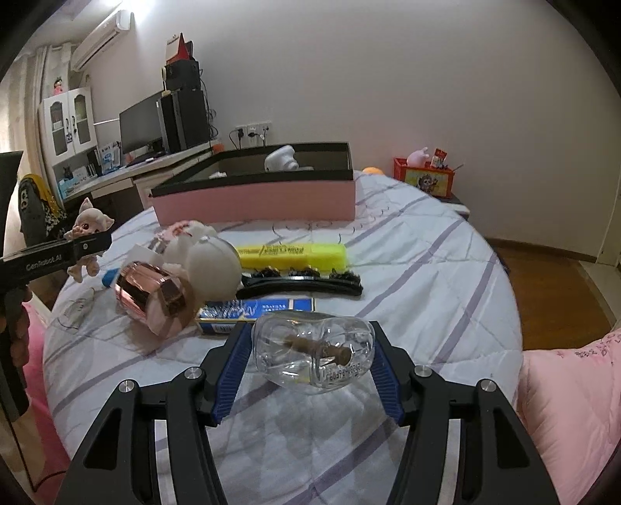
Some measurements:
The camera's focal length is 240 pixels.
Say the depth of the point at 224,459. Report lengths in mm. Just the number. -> 78
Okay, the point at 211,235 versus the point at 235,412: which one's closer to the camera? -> point at 235,412
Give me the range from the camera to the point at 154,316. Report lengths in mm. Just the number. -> 128
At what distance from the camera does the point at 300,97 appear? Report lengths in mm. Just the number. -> 1130
